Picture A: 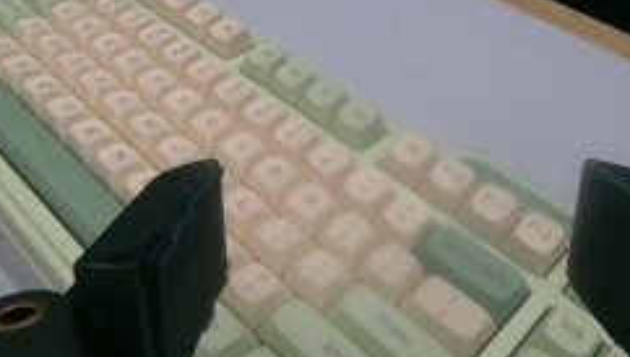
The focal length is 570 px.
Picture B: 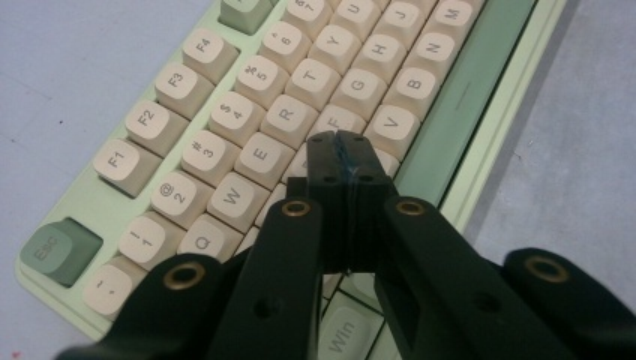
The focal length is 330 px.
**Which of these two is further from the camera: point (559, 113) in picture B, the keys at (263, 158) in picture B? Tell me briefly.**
It's point (559, 113) in picture B.

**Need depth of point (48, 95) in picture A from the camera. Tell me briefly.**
Looks like 0.235 metres.

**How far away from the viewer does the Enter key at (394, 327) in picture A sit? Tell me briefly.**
The Enter key at (394, 327) in picture A sits about 0.167 metres away.

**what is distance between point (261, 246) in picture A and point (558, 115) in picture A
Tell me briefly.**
About 0.217 metres.

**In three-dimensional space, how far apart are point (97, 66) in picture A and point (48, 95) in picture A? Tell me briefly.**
It comes to 0.028 metres.

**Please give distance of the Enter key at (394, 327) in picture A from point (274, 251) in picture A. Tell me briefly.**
Just about 0.046 metres.

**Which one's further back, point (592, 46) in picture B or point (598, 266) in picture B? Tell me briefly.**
point (592, 46) in picture B

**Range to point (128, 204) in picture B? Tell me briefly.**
Point (128, 204) in picture B sits about 0.125 metres away.

